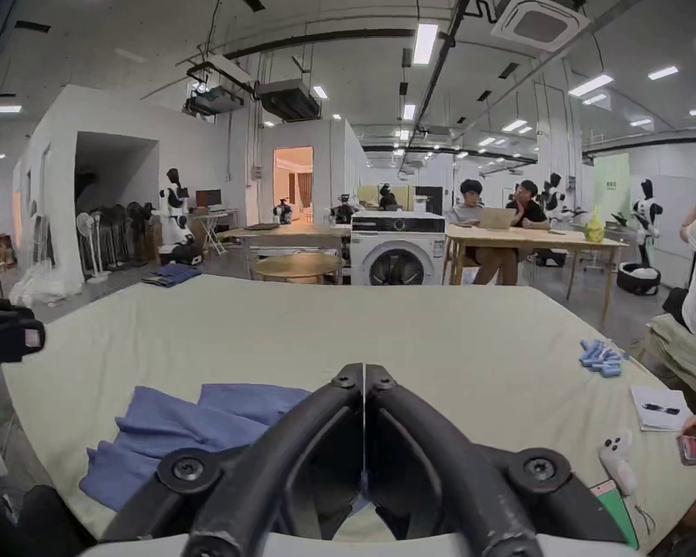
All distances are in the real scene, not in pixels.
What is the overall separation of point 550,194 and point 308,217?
5585 mm

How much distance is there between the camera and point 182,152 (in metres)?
4.23

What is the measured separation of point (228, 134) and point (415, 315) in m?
6.62

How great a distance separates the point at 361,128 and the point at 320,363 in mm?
8245

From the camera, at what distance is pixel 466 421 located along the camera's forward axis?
0.38 m

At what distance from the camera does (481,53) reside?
4.02 m

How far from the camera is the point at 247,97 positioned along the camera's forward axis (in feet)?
16.15

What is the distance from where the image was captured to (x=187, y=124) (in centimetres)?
412.8

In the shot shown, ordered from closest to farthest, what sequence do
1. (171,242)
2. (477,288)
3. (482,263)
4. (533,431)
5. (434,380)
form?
1. (533,431)
2. (434,380)
3. (477,288)
4. (482,263)
5. (171,242)

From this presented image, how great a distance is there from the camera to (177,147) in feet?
13.21

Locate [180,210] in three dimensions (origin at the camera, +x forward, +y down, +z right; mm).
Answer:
(3331, -1000, -2654)

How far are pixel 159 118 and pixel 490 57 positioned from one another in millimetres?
8027

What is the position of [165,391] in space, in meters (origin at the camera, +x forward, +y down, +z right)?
(0.424, 0.252, -0.395)

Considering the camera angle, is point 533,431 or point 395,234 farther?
point 395,234

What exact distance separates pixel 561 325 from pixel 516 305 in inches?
8.38

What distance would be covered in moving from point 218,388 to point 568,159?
24.046 ft

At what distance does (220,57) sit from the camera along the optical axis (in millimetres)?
2577

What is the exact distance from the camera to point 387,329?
74.3cm

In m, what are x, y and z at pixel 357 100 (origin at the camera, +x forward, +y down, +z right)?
(6.735, -5.648, 0.228)

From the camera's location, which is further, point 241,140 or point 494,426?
point 241,140

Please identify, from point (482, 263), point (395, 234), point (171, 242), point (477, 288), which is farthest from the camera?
point (171, 242)

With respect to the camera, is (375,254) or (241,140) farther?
(241,140)

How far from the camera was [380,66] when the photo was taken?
555.5 cm
